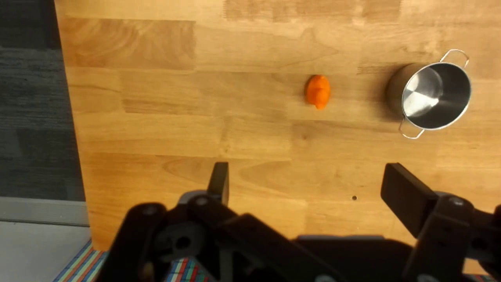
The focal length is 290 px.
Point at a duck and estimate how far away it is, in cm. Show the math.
Pixel: (318, 92)
Edge pixels: (317, 74), (317, 109)
Size in pixels = 109 - 74 = 35 px
Real size ≈ 5.7 cm
Distance = focal length × real size / size in pixels = 290 × 5.7 / 35 = 47.2 cm
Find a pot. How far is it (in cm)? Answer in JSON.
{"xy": [433, 98], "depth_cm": 46.7}
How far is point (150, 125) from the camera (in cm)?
53.0
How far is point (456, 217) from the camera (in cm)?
10.2
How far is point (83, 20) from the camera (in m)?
0.479
